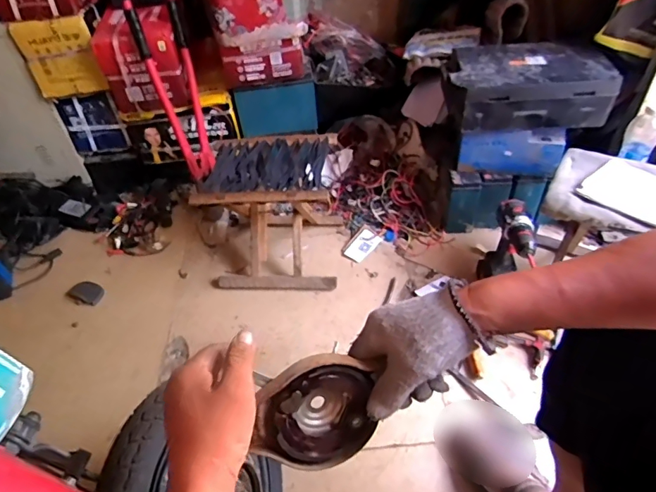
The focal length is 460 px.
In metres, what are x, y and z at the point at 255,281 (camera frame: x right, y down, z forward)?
(-0.188, 0.092, 1.179)

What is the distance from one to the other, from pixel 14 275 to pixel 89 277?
8.36 inches

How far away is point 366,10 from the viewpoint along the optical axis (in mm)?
1730

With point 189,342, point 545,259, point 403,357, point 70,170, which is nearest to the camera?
point 403,357

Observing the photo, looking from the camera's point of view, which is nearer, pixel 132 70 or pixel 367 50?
pixel 132 70

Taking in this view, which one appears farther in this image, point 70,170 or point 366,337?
point 70,170

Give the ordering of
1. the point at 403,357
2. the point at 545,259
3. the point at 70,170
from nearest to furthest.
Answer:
the point at 403,357
the point at 545,259
the point at 70,170

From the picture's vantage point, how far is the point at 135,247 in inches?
51.05

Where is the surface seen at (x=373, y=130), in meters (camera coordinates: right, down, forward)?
(0.137, -0.355, 1.413)

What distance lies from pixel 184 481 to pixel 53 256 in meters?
1.210

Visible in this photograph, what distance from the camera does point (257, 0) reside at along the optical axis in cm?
104.3

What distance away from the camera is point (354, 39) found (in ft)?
4.760

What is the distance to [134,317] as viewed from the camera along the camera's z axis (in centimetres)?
113.4

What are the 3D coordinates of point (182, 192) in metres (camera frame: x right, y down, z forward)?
(-0.476, -0.176, 1.482)

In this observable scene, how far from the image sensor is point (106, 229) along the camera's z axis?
4.473 feet

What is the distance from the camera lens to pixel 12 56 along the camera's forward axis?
1164mm

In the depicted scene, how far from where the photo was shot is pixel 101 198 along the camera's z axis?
4.849ft

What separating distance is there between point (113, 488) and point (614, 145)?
130.8cm

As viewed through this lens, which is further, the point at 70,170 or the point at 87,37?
the point at 70,170

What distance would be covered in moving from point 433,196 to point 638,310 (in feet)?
3.253

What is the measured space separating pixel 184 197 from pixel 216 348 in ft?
3.645

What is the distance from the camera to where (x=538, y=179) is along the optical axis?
3.908 feet

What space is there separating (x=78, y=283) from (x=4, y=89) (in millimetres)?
562
